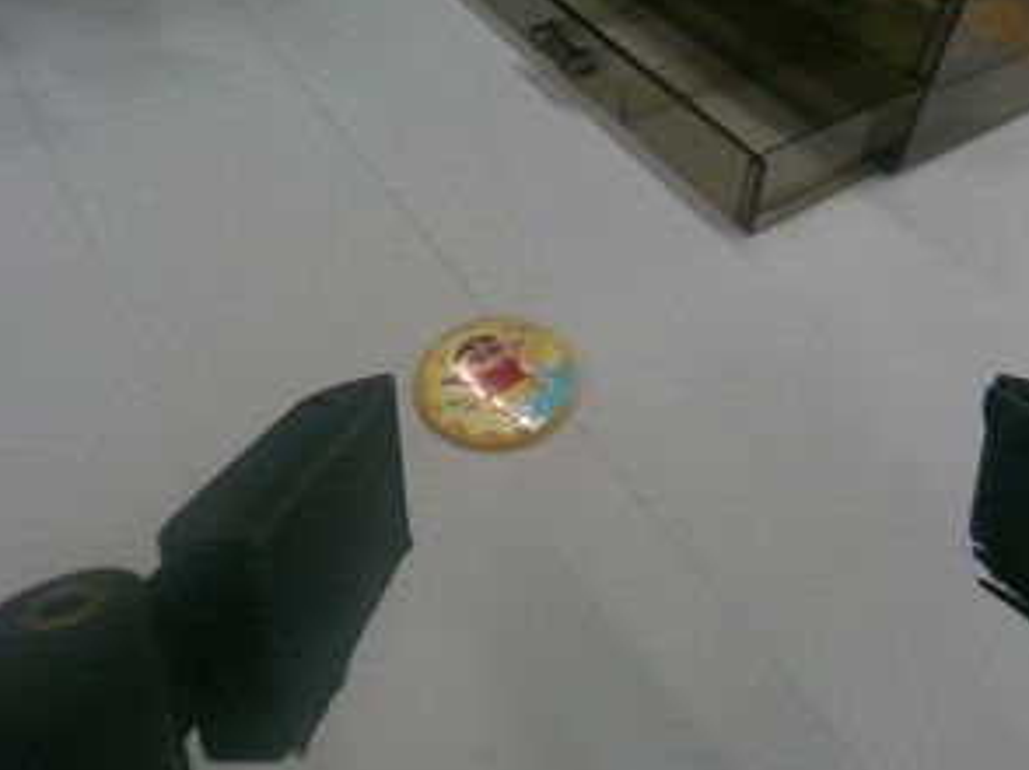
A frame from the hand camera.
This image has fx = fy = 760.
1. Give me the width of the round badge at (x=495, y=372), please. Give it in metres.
About 0.042 m across.
